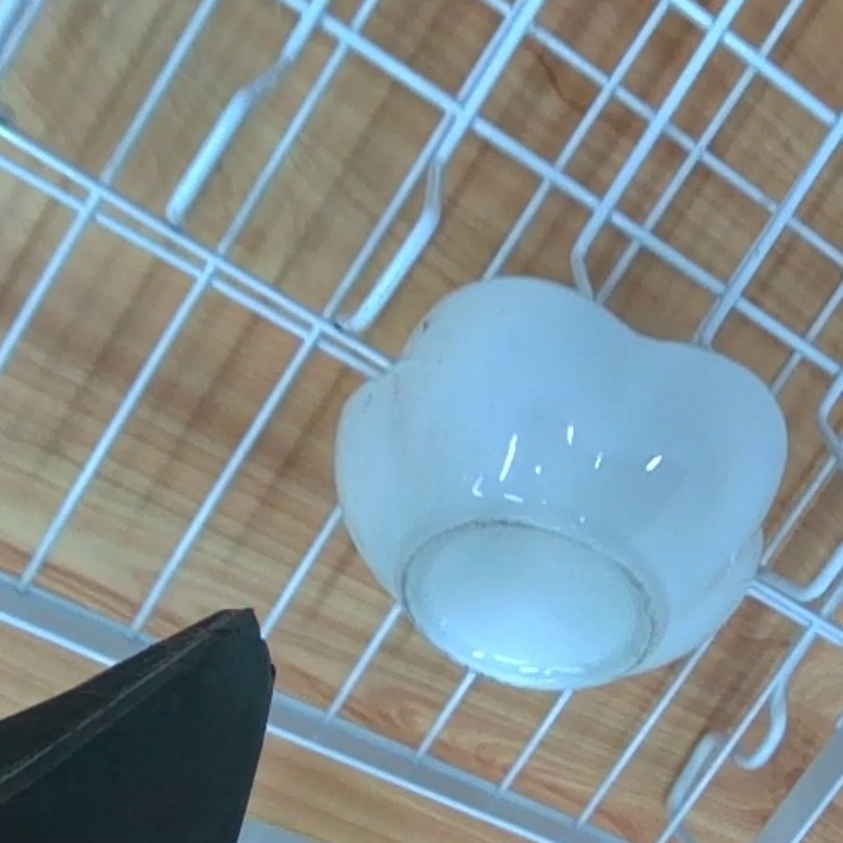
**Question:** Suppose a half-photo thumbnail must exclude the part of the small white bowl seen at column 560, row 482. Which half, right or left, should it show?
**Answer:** Left

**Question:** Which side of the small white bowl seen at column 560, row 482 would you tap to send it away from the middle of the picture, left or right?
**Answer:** Left

